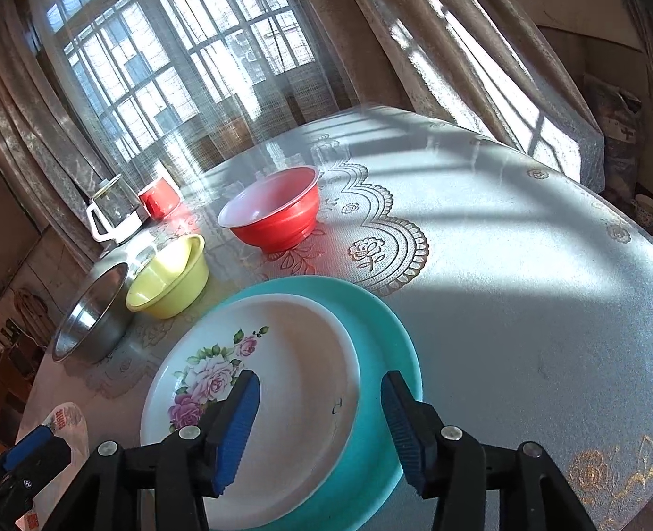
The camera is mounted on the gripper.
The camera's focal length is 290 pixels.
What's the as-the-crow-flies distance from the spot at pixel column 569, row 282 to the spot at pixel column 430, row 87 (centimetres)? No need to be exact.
It comes to 80 centimetres.
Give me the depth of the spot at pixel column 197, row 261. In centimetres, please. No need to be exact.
It's about 28 centimetres away.
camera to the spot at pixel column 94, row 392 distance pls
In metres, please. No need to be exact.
0.24 metres from the camera.
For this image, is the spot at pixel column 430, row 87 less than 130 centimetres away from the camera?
yes
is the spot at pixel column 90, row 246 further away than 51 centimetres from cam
yes
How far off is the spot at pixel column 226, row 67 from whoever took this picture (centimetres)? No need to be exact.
I'd estimate 84 centimetres.
